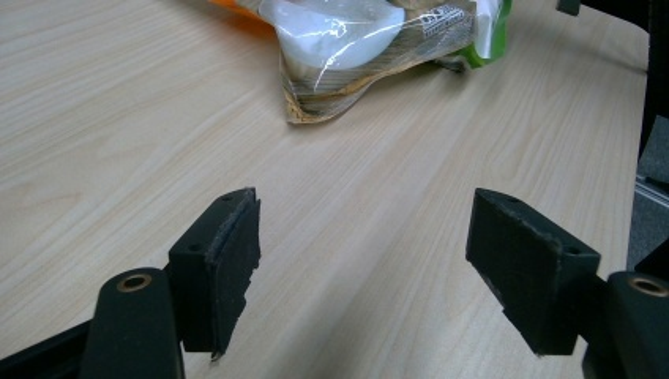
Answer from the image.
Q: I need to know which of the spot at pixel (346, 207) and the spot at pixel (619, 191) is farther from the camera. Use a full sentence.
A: When the spot at pixel (346, 207) and the spot at pixel (619, 191) are compared by camera distance, the farther is the spot at pixel (619, 191).
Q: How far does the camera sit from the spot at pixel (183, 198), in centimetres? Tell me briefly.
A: The spot at pixel (183, 198) sits 16.6 centimeters from the camera.
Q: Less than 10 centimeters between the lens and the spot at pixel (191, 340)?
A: yes
